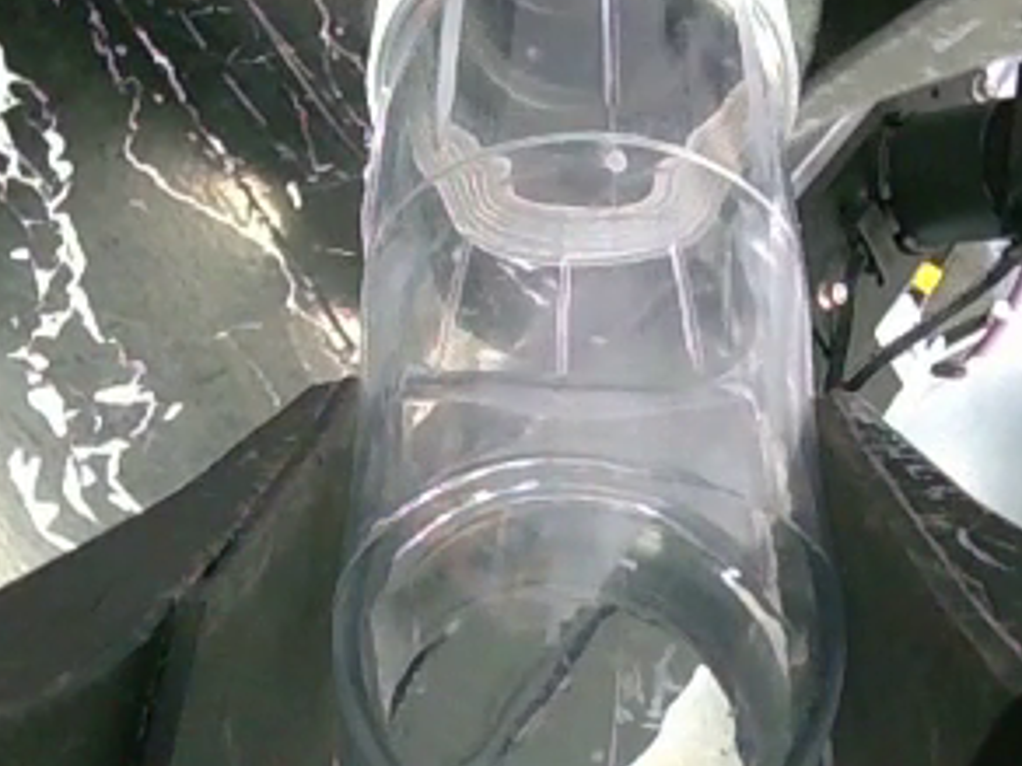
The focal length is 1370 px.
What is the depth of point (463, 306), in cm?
12.9
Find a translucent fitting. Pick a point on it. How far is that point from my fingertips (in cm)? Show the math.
Where the fingertips would meet: at (582, 414), depth ~ 14.9 cm
Translucent fitting: at (582, 634), depth ~ 10.9 cm
Forward = object depth - fingertip depth = 10.9 - 14.9 = -4.0 cm
Right of the fingertips ~ 0.1 cm
Down from the fingertips ~ 1.2 cm
Straight-line distance = sqrt(forward**2 + right**2 + down**2) = sqrt((-4.0)**2 + 0.1**2 + 1.2**2) = 4.2 cm
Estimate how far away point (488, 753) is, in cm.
10.8
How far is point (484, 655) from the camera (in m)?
0.109
